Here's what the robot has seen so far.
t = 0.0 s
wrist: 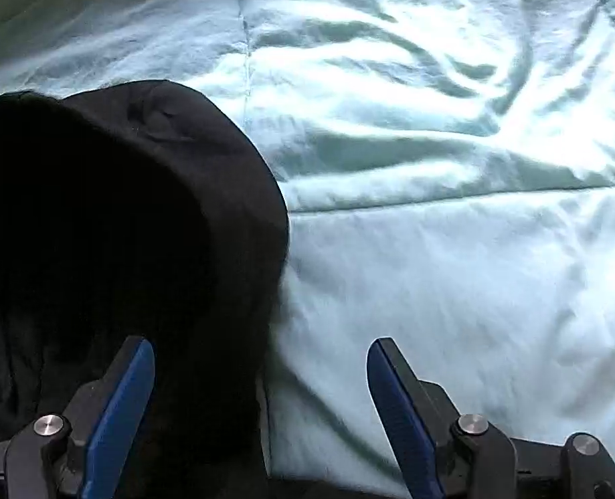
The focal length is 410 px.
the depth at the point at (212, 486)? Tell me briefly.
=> 7.0 inches from the camera.
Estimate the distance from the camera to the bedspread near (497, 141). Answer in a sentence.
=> Its depth is about 9.5 inches.
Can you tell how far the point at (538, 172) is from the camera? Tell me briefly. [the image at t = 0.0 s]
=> Roughly 9.1 inches.
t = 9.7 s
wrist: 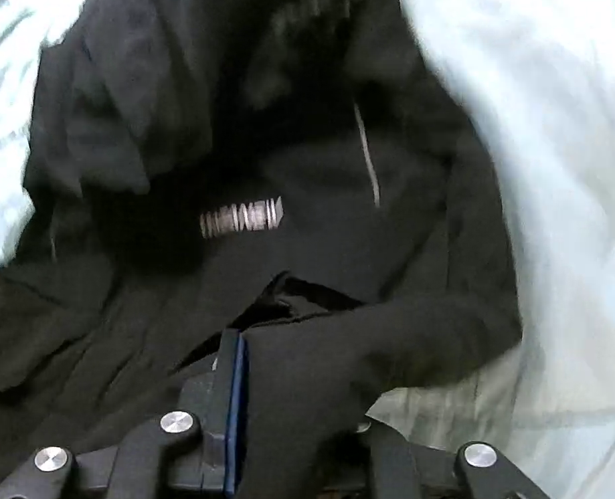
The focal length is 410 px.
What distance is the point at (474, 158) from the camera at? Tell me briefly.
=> About 7.5 inches from the camera.
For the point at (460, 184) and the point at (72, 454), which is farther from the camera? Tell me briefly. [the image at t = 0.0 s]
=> Farther: the point at (460, 184)
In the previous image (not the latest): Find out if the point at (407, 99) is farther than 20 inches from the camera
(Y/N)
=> N
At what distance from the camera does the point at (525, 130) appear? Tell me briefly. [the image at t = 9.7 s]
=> Somewhere near 7.6 inches.
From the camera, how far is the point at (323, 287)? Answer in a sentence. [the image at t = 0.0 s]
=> It's roughly 9.0 inches from the lens.
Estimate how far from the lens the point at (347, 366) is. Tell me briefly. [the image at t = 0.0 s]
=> About 8.3 inches.
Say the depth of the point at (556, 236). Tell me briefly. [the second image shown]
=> Roughly 7.1 inches from the viewpoint.
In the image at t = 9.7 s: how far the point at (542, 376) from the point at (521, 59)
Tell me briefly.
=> Around 6.7 inches.
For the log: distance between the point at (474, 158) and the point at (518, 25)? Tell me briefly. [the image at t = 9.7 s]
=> Approximately 3.8 inches.
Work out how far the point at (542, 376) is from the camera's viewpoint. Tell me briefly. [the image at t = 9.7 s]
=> Looks like 6.9 inches.
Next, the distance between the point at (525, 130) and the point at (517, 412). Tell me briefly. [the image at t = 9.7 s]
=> Roughly 5.7 inches.
